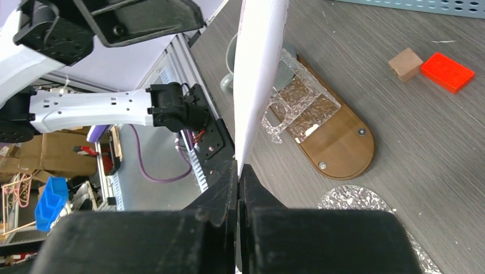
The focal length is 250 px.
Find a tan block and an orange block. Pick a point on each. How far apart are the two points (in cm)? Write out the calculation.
Tan block: at (406, 62), depth: about 33.1 cm
Orange block: at (441, 69), depth: about 31.0 cm
Gap across the image: about 3.4 cm
Depth gap = 33.1 - 31.0 = 2.1 cm
Total distance = sqrt(gap across the image^2 + depth gap^2) = sqrt(3.4^2 + 2.1^2) = 4.0 cm
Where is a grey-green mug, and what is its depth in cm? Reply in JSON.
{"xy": [285, 74], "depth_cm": 42.6}
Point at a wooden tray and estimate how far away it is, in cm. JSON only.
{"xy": [337, 148], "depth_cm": 37.6}
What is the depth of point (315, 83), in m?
0.408
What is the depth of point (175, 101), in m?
0.498
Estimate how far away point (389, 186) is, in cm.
34.9
